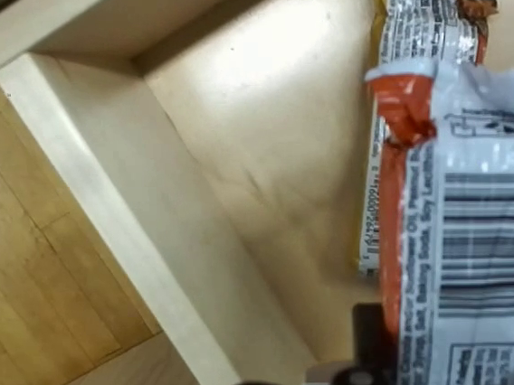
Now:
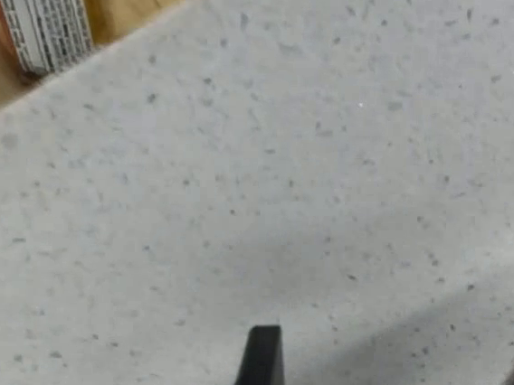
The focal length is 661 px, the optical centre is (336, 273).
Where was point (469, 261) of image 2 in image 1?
out of view
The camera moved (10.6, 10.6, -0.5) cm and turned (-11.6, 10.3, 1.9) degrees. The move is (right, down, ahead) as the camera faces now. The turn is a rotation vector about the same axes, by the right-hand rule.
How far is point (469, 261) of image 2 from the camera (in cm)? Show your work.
Same point in image 1: out of view, so can't triangulate
Depth by eye ≈ 23.1 cm
